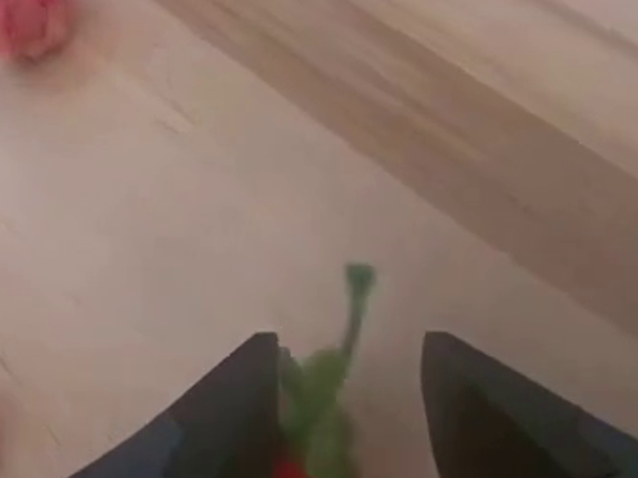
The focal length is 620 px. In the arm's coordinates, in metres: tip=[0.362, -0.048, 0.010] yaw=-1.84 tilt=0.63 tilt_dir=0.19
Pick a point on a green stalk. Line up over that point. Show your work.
Green stalk: at (321, 410)
Spot straight below the gripper: (382, 350)
Offset right in the picture ~ -0.013 m
Offset up in the picture ~ -0.013 m
Picture right, in the arm's axes = (cos(yaw), sin(yaw)) = (cos(-1.84), sin(-1.84)) = (-0.266, -0.964)
Picture up, in the arm's axes = (-sin(yaw), cos(yaw)) = (0.964, -0.266)
Move = offset right * picture right + offset up * picture up = -0.013 * (-0.266, -0.964) + (-0.013) * (0.964, -0.266) = (-0.009, 0.016) m
Target = tip + move = (0.362, -0.048) + (-0.009, 0.016) = (0.353, -0.032) m
Length of the move = sqrt((-0.009)**2 + 0.016**2) = 0.018 m
Lined up already (within 0.02 m)? 0.018 < 0.02, so yes
